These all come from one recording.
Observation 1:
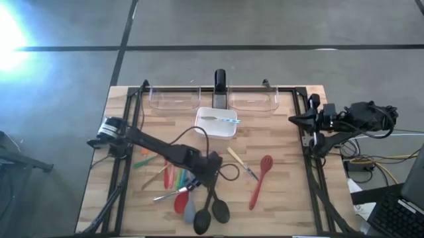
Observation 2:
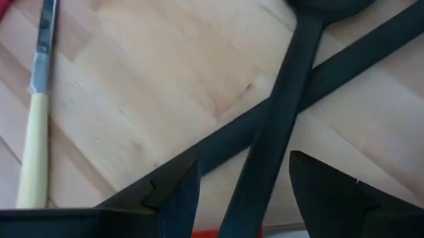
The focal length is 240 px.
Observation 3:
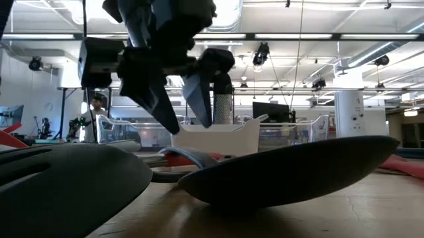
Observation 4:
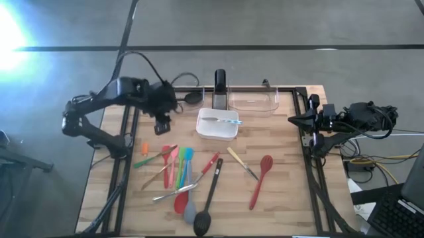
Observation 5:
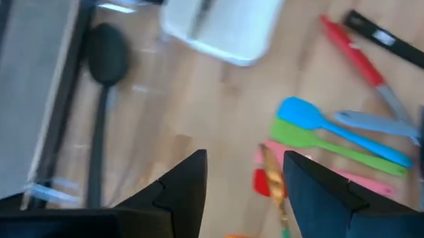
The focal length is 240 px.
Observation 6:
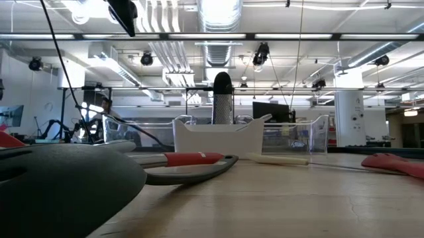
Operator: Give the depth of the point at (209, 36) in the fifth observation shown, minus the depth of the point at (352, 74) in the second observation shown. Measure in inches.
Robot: 9.1 in.
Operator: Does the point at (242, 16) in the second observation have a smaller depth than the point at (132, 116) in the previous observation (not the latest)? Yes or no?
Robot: Yes.
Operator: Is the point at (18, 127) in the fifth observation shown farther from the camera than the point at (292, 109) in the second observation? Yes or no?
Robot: Yes.
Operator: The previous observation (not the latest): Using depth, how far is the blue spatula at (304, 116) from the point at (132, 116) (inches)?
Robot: Roughly 10.6 in.
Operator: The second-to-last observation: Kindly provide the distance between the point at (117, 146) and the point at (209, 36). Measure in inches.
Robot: Roughly 8.9 in.
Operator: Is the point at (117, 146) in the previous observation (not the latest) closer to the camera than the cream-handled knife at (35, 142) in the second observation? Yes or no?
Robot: No.
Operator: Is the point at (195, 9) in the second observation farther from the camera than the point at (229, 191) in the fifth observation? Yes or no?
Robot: No.
